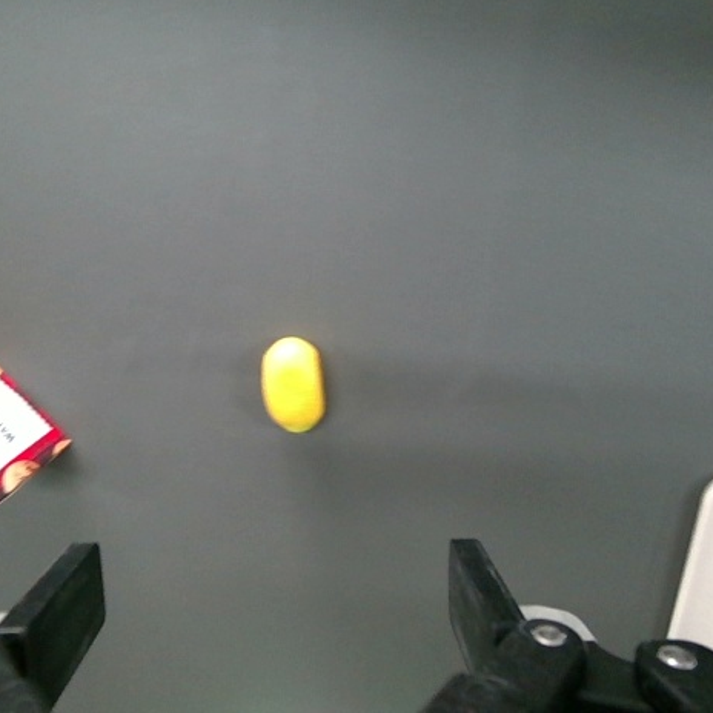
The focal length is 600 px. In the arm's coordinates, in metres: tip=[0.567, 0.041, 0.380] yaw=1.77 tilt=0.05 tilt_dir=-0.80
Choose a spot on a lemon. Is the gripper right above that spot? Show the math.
Lemon: at (294, 383)
Spot straight below the gripper: (317, 328)
Gap right in the picture ≈ -0.019 m
Gap up in the picture ≈ -0.042 m
Picture right, in the arm's axes = (cos(yaw), sin(yaw)) = (cos(1.77), sin(1.77)) = (-0.198, 0.980)
Picture up, in the arm's axes = (-sin(yaw), cos(yaw)) = (-0.980, -0.198)
Move = gap right × picture right + gap up × picture up = -0.019 × (-0.198, 0.980) + (-0.042) × (-0.980, -0.198) = (0.045, -0.010) m
Goal = tip + move = (0.567, 0.041) + (0.045, -0.010) = (0.612, 0.031) m
Length of the move = √(0.045² + (-0.010)²) = 0.046 m
Lined up (within 0.02 m)? 0.046 ≥ 0.02, so no
